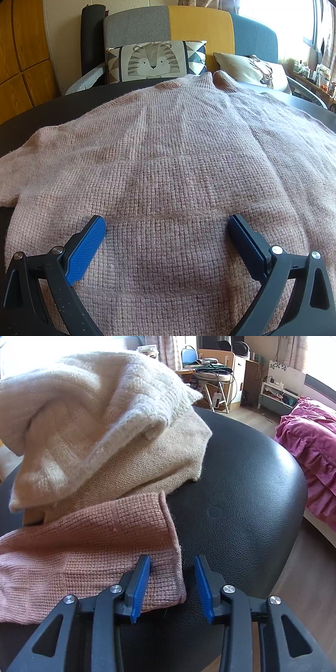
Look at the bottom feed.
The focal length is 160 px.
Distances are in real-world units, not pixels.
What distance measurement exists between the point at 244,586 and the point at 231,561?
25mm

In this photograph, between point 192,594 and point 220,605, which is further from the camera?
point 192,594

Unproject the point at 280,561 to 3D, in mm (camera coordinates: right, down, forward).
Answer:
(108, 53, 117)

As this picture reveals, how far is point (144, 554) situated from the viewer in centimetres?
12.3

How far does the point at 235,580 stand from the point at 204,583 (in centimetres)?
4.9

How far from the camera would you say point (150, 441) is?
0.505 feet

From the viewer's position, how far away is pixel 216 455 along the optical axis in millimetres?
200

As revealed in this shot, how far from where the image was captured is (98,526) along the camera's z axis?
120 mm

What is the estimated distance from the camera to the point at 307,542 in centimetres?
63.1

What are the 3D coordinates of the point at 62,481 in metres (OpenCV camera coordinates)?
(-0.094, -0.022, 0.120)

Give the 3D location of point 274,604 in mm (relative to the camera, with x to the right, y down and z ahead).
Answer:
(52, 48, 53)

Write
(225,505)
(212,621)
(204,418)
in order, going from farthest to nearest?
(204,418), (225,505), (212,621)

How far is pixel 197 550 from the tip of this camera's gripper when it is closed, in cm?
2.3

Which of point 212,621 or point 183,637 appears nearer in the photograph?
point 212,621

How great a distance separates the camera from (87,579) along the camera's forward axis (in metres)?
0.107

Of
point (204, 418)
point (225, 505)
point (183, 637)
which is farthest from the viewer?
point (204, 418)

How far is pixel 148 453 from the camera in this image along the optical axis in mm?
152

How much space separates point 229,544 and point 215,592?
2.65 inches

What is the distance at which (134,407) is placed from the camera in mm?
119

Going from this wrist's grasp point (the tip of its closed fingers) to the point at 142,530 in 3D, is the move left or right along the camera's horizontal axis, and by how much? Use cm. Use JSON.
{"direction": "left", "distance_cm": 2.4}

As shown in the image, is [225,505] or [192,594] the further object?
[225,505]

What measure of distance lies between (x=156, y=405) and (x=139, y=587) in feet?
0.483

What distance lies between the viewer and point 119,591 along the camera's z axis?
0.070 m

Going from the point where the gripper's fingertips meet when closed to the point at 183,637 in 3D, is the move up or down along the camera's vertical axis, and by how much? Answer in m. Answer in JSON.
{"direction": "down", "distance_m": 0.050}

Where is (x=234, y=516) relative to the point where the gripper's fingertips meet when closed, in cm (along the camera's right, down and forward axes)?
(6.1, -3.6, 2.0)

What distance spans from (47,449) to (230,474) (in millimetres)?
209
